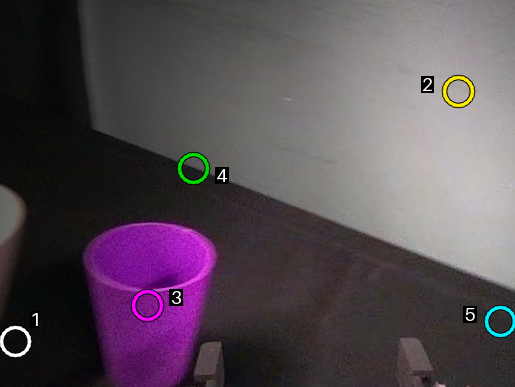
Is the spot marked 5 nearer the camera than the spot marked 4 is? yes
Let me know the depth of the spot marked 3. 0.213 metres
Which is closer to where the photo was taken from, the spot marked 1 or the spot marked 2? the spot marked 1
